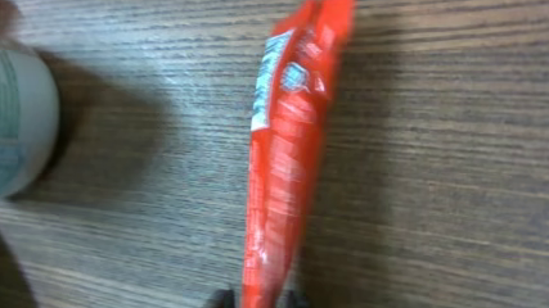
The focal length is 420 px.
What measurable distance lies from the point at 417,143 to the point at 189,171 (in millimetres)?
74

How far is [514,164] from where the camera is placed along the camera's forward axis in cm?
11.1

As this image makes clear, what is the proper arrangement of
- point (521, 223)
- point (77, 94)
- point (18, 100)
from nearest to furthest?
point (521, 223), point (18, 100), point (77, 94)

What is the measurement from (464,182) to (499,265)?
0.075ft

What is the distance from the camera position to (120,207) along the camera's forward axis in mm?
153

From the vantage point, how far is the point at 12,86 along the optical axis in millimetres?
140

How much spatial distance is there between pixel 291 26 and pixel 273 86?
0.019m

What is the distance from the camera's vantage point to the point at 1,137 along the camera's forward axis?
0.452 feet

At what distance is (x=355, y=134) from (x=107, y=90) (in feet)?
0.316

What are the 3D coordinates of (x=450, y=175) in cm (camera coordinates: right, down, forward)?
(4.8, 0.6, 11.6)

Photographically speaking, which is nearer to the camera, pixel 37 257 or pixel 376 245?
pixel 376 245

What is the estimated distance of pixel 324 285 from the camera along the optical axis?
12.5cm

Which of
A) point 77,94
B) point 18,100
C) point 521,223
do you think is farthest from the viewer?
point 77,94

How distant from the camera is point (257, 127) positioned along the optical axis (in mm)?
113

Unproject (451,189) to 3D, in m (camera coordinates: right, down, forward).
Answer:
(0.049, 0.010, 0.116)

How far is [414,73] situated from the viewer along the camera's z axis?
4.77 inches

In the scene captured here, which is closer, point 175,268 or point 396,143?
point 396,143

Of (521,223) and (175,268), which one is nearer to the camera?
(521,223)

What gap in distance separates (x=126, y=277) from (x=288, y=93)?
0.092m

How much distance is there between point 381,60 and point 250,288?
75mm

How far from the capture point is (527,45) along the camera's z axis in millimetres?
112

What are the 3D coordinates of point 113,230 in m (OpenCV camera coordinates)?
(-0.060, 0.029, 0.153)

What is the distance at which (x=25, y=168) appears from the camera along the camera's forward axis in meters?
0.153
